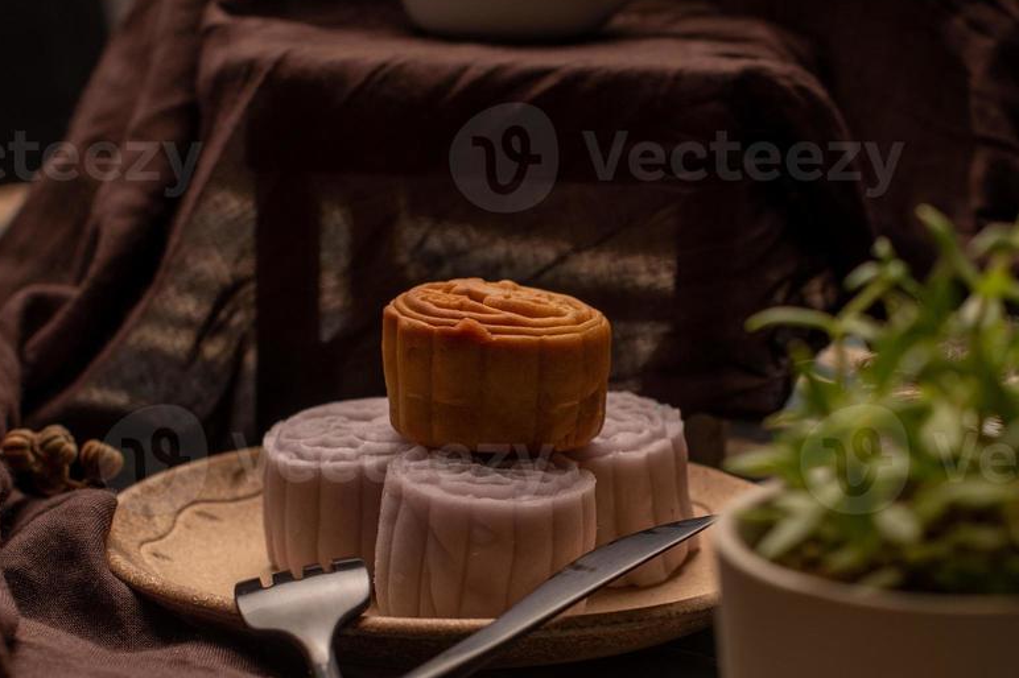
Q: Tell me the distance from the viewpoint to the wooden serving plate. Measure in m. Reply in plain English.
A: Measured from the camera, the wooden serving plate is 0.768 m away.
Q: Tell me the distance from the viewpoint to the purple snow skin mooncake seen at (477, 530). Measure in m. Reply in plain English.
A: Measured from the camera, the purple snow skin mooncake seen at (477, 530) is 0.689 m away.
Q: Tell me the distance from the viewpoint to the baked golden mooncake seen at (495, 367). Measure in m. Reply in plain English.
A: Measured from the camera, the baked golden mooncake seen at (495, 367) is 0.709 m away.
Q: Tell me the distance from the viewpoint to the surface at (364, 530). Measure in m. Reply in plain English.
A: Measured from the camera, the surface at (364, 530) is 0.723 m away.
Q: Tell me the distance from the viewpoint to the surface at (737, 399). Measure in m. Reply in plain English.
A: Measured from the camera, the surface at (737, 399) is 0.864 m away.
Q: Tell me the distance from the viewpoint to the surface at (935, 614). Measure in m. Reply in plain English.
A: Measured from the camera, the surface at (935, 614) is 0.512 m away.
